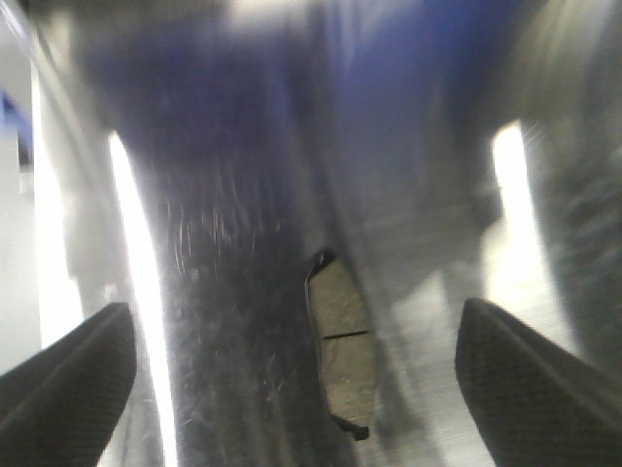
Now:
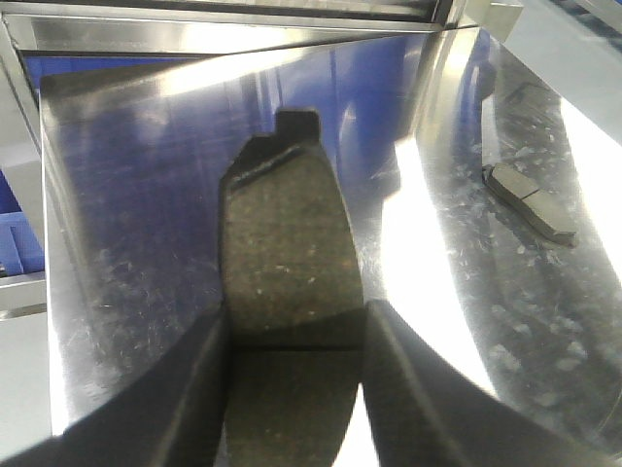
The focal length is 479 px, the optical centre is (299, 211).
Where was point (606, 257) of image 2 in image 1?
out of view
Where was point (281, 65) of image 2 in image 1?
out of view
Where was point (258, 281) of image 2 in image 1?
moved
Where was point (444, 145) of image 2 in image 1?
[570, 149]
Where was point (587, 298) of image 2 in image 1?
out of view
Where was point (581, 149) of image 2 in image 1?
out of view
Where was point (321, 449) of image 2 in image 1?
moved
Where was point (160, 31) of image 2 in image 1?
out of view
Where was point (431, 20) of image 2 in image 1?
out of view
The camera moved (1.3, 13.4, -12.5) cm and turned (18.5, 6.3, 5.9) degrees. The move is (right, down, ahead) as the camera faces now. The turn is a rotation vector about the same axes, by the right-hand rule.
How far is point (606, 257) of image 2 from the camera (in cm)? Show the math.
Same point in image 1: out of view, so can't triangulate
Estimated depth: about 44.9 cm
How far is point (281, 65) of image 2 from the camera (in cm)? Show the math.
Same point in image 1: out of view, so can't triangulate
Estimated depth: about 61.2 cm
